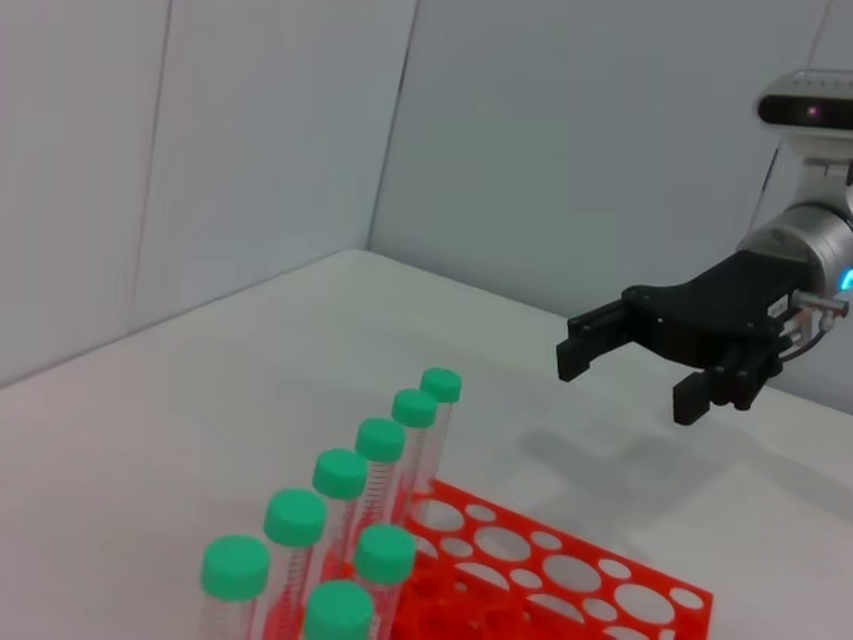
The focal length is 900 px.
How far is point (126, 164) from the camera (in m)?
0.612
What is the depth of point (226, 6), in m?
0.658
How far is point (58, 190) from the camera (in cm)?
55.9
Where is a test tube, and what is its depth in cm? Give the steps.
Location: (235, 566)
Edges: (202, 587), (264, 589)
Apparent span = √((264 - 202)² + (589 - 587)²) = 62 px
True span ≈ 1.9 cm
Distance = focal length · true span / apparent span = 900 · 1.9 / 62 = 27.6 cm
